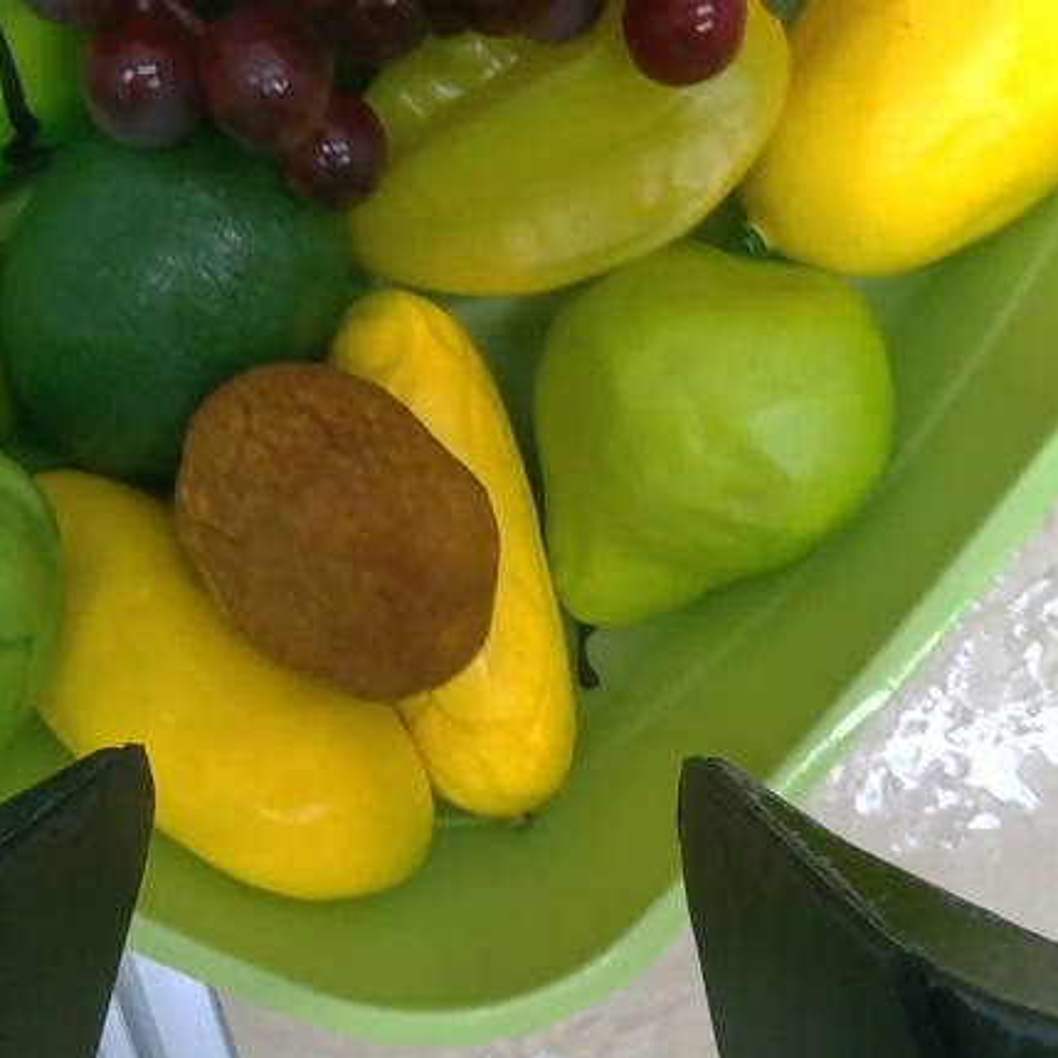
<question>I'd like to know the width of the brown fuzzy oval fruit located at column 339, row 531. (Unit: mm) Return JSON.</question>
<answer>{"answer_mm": 67}</answer>
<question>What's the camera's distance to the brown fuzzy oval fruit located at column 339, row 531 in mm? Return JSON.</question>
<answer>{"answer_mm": 178}</answer>
